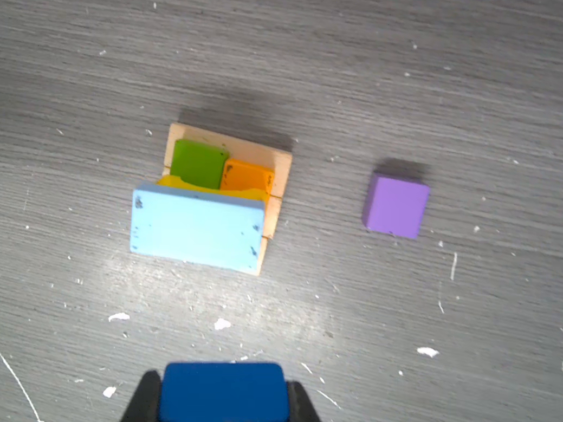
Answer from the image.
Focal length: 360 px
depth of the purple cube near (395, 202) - 209 millimeters
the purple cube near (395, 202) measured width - 32 millimeters
